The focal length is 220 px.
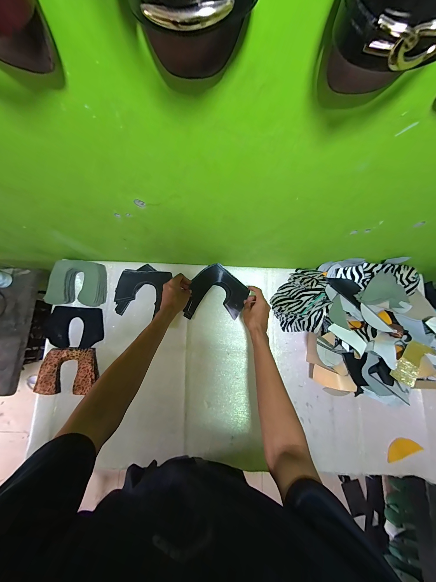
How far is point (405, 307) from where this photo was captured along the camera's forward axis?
635 millimetres

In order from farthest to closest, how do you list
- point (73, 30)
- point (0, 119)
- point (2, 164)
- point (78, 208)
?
1. point (78, 208)
2. point (2, 164)
3. point (0, 119)
4. point (73, 30)

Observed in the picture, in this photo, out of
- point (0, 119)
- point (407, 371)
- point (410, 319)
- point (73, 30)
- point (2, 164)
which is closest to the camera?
point (73, 30)

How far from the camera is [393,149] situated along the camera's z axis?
279 mm

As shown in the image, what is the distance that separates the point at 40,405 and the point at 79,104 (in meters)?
0.74

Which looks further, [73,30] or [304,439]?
[304,439]

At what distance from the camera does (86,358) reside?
655 millimetres

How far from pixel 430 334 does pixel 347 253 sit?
0.30 m

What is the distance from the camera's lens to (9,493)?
22.7 cm

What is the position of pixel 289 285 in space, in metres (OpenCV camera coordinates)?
(0.231, -0.017, 0.724)

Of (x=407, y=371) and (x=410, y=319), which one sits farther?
(x=410, y=319)

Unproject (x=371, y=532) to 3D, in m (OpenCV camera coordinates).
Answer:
(0.819, 1.285, 1.188)

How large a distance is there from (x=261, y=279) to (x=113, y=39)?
0.64m

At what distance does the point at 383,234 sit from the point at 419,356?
1.071 ft

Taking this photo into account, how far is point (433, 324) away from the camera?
587 millimetres

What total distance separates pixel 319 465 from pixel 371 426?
7.55 inches

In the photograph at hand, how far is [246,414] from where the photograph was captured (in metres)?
0.66

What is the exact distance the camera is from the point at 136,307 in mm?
710

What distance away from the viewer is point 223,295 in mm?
721

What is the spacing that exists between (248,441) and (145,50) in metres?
0.79

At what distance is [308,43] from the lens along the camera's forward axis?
182 mm

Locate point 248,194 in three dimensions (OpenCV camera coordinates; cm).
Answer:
(5.2, -16.5, 38.2)
